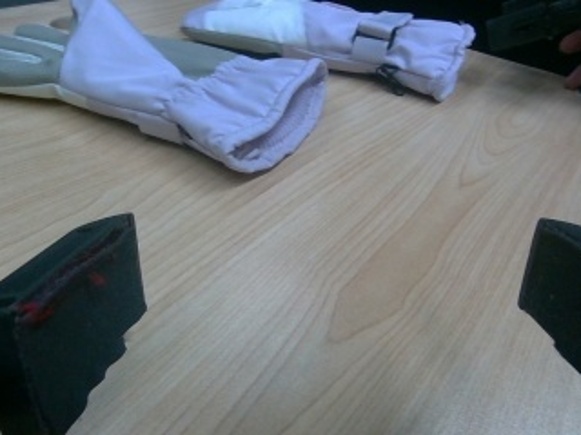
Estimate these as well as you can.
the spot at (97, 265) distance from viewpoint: 7.2 cm
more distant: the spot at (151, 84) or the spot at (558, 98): the spot at (558, 98)
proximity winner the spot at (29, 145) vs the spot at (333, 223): the spot at (333, 223)
